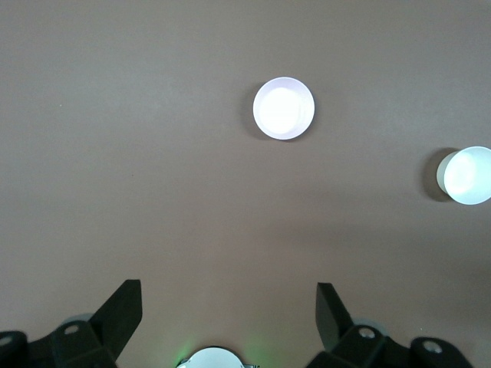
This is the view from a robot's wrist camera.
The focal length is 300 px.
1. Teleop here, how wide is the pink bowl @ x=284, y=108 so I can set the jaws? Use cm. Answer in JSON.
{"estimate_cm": 12.6}
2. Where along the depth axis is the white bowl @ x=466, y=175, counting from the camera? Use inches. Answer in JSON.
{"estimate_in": 24.4}
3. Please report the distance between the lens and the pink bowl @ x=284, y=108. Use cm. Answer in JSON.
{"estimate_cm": 62.6}
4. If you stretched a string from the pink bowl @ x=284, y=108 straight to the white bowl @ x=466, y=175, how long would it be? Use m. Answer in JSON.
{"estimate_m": 0.410}
